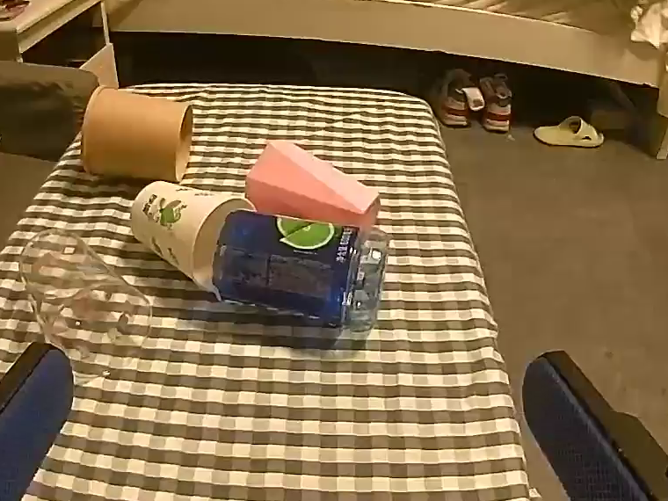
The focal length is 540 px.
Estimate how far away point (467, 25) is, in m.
1.418
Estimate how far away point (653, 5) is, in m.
1.258
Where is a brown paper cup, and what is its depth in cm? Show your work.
Pixel: (132, 137)
Opposite edges: (131, 178), (141, 94)
Size in pixels = sqrt((141 - 131)^2 + (178 - 94)^2) = 85 px
Physical size: about 7.6 cm
Distance from the camera = focal length * physical size / size in pixels = 540 * 7.6 / 85 = 48.3 cm
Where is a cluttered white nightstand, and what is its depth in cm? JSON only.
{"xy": [83, 41], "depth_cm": 146.9}
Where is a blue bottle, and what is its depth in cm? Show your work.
Pixel: (323, 272)
Opposite edges: (214, 257), (381, 282)
Size in pixels = sqrt((381 - 214)^2 + (282 - 257)^2) = 169 px
Physical size: about 10.8 cm
Distance from the camera = focal length * physical size / size in pixels = 540 * 10.8 / 169 = 34.5 cm
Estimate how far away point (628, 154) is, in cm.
154.8
